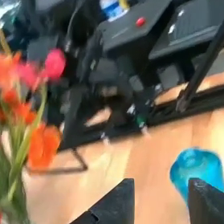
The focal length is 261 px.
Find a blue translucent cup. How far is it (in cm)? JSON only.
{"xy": [197, 170], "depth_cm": 32.4}
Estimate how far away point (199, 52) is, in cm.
79.9
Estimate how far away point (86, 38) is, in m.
0.395
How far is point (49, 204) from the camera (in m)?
0.565
